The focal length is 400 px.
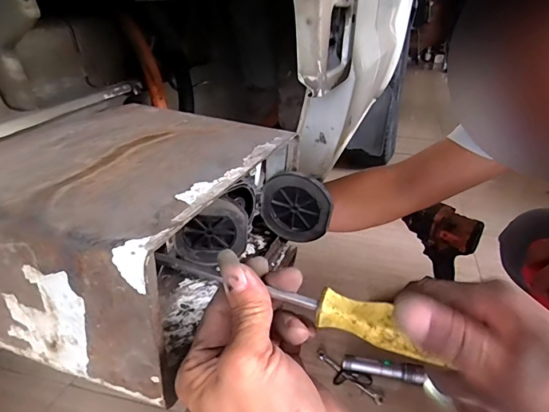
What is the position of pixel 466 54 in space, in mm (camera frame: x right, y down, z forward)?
(257, -203, 526)

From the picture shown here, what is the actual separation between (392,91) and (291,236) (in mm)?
844

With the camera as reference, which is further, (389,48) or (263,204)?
(389,48)

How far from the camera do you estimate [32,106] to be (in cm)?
34.9

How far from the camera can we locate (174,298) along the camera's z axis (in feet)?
1.17

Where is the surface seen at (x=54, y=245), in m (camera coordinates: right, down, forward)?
(-0.119, 0.021, 0.225)

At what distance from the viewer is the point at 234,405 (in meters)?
0.20

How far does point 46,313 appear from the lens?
0.26m

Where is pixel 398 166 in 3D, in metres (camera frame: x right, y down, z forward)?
(0.177, -0.056, 0.565)

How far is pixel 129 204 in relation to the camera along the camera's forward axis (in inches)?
9.76

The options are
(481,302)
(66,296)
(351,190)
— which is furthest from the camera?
(351,190)

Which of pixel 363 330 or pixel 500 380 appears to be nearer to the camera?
pixel 500 380

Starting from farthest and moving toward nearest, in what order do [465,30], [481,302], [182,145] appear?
1. [465,30]
2. [182,145]
3. [481,302]

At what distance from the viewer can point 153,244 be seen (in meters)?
0.21

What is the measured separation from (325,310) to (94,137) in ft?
0.80

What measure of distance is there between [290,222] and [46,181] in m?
0.23

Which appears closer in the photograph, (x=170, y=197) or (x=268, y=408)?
(x=268, y=408)

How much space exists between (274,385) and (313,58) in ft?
0.97

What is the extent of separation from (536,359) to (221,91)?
668mm

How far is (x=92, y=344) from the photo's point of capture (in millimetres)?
255

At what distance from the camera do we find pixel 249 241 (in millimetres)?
440

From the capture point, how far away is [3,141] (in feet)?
1.09

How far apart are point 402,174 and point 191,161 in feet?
1.17
